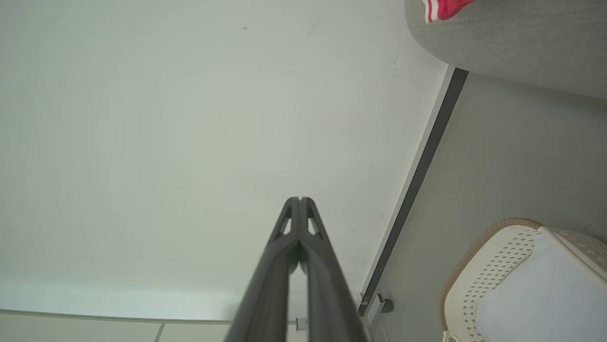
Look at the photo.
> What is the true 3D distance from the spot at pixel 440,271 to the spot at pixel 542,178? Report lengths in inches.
14.8 inches.
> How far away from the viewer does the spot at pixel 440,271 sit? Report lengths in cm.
69.0 centimetres.
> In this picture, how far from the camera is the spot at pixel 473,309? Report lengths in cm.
47.8 centimetres.
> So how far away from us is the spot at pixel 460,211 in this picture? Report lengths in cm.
63.0 centimetres.
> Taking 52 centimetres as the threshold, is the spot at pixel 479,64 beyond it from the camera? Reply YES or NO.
NO.
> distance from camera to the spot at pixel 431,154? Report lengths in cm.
73.9 centimetres.
